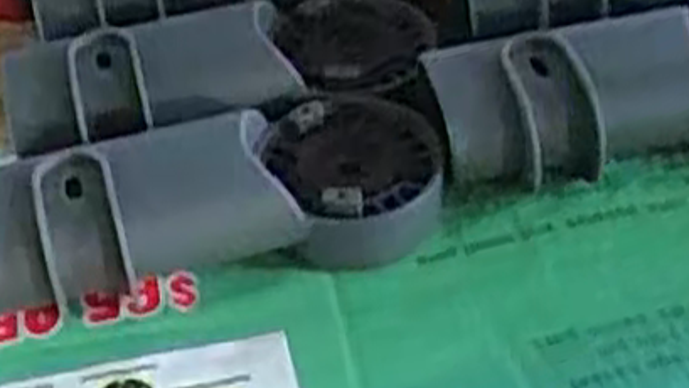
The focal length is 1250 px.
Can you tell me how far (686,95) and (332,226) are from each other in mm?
136

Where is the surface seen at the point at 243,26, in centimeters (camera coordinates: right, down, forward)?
(-3.9, -6.5, 49.0)

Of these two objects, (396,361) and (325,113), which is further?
(325,113)

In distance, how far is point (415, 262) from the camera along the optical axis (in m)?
0.436

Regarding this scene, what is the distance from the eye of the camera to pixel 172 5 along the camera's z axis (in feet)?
1.670

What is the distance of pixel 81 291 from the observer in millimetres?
412

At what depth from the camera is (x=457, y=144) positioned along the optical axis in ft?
1.476

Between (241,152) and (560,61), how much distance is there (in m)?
0.117

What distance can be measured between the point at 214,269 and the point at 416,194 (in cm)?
7.4

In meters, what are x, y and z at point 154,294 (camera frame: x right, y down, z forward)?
(-0.064, 0.034, 0.424)

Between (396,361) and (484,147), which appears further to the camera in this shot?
(484,147)

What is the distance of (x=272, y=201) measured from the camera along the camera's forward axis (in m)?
0.415

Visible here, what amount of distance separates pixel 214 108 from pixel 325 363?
10.6 centimetres

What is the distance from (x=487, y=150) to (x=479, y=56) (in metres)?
0.038

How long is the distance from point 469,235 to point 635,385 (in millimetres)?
84

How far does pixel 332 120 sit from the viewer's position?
45.8 centimetres

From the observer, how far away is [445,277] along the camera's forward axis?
0.431 m

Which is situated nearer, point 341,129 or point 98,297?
point 98,297

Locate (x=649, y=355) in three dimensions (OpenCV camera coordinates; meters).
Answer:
(0.095, 0.050, 0.390)

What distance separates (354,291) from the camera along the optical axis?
1.405 feet

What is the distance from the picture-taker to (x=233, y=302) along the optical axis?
0.427m
